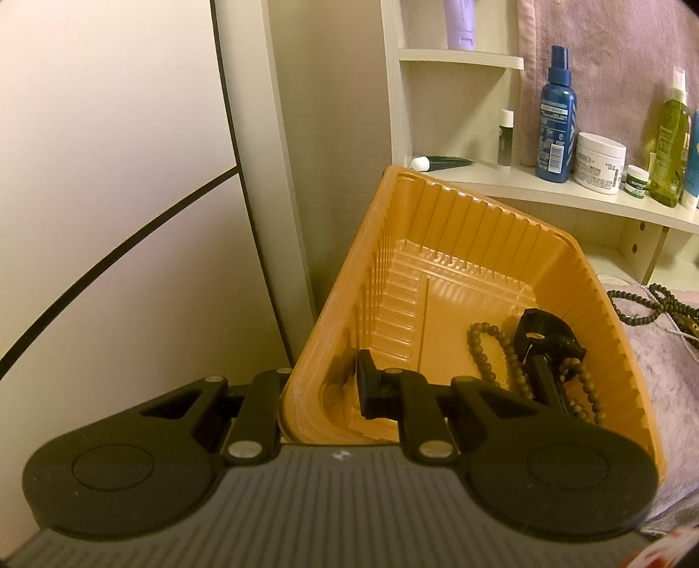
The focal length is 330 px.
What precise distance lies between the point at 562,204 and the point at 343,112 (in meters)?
0.287

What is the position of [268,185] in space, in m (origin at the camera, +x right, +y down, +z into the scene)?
(-0.097, -0.124, 0.426)

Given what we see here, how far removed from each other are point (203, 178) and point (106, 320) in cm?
19.6

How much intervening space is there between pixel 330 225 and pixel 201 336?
9.83 inches

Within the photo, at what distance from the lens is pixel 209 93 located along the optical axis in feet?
1.057

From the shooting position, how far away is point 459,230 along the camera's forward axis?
30.5 centimetres

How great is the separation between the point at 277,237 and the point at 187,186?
0.563 ft

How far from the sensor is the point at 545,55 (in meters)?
0.249

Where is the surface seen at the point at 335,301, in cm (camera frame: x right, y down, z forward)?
(-0.2, 1.1, 14.0)

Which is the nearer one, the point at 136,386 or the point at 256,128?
the point at 136,386

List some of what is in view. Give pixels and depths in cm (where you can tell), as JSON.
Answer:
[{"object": "pale wall panel", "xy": [109, 174], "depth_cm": 22.3}, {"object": "brown bead bracelet", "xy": [485, 349]}, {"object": "orange ribbed tray", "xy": [481, 205], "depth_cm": 29.0}]

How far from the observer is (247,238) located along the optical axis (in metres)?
0.448

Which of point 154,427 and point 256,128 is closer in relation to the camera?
point 154,427

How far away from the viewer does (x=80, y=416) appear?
0.647 ft

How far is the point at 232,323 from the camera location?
1.425ft

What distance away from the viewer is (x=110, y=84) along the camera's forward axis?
7.67 inches

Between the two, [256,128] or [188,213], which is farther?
[256,128]

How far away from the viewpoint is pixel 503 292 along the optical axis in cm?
29.0
